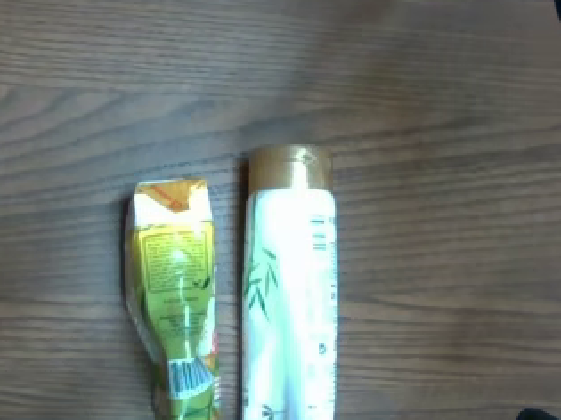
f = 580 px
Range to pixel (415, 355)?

38.2 centimeters

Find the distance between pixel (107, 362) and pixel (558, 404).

30.1 centimeters

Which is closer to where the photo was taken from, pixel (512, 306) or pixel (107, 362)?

Pixel (107, 362)

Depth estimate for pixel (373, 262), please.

37.9 centimeters

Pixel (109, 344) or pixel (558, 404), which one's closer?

Pixel (109, 344)

